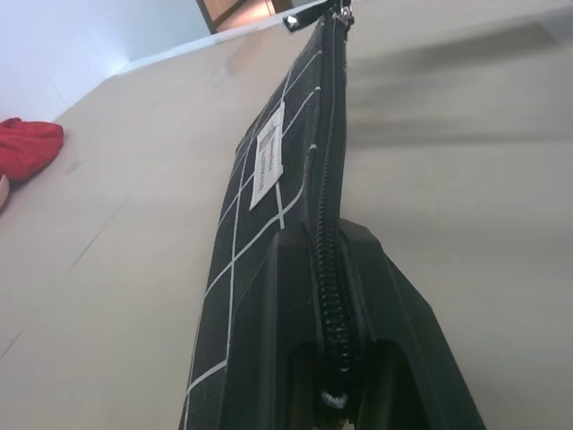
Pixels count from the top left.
**Please report how much more distance separates the camera from the surface at (383, 124) than from the surface at (530, 388). Answer in a sentence.**
Subtracting the depth of the surface at (530, 388) from that of the surface at (383, 124) gives 14.4 cm.

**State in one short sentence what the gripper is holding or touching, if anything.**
The gripper has a black zippered pouch between its jaws.

**Along the viewing direction, how far away is the surface at (461, 184)? Answer in a sentence.**
The picture puts the surface at (461, 184) at a depth of 19.0 cm.

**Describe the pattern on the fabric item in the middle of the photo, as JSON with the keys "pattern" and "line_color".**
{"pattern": "grid", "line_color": "white"}

**Could you estimate how far the surface at (53, 102) is from the camera? Answer in a sentence.**
In camera coordinates, the surface at (53, 102) has a depth of 66.1 cm.

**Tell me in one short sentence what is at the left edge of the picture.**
It is a crumpled red item that looks like cloth.

**Can you tell how far the small white label seen at (267, 166) is from the camera? Answer in a sentence.**
Measured from the camera, the small white label seen at (267, 166) is 15.3 cm away.

